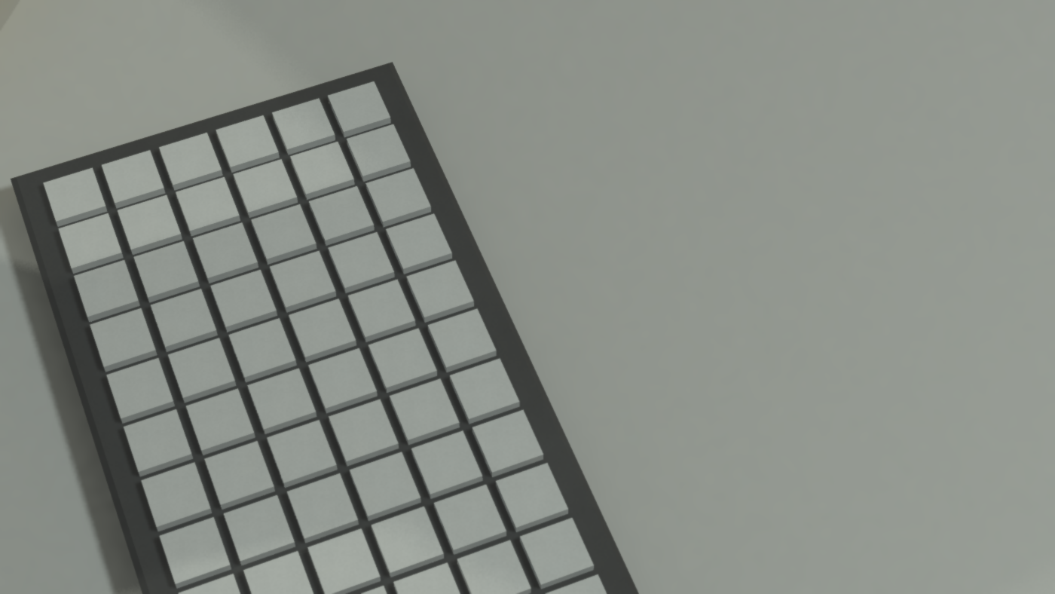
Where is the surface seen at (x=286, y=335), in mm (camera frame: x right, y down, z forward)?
(-73, 12, 611)

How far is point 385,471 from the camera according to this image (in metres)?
0.582

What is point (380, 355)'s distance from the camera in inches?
23.75

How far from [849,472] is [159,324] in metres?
0.212

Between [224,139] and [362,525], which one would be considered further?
[224,139]

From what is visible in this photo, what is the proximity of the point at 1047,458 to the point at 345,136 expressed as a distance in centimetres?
24.2

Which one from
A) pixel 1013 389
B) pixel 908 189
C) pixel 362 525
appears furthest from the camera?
pixel 908 189

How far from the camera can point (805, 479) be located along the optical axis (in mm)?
600

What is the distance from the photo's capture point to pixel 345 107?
0.654 metres

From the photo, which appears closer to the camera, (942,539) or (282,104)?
(942,539)

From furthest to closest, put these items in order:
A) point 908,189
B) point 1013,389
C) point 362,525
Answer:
point 908,189 → point 1013,389 → point 362,525

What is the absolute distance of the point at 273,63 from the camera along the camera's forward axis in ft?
2.251

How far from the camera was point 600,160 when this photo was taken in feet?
2.177

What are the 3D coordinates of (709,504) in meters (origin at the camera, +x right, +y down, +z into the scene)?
(0.054, 0.061, 0.595)

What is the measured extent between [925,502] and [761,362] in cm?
6.6

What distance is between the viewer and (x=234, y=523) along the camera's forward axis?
573 mm

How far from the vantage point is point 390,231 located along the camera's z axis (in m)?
0.628

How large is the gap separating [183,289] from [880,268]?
21.9 centimetres

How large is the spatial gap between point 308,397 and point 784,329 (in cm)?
15.0

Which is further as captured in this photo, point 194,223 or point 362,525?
point 194,223

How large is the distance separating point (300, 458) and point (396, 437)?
0.095 feet

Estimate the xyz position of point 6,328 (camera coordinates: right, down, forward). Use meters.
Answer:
(-0.163, 0.010, 0.629)

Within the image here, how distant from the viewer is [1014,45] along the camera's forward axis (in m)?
0.690
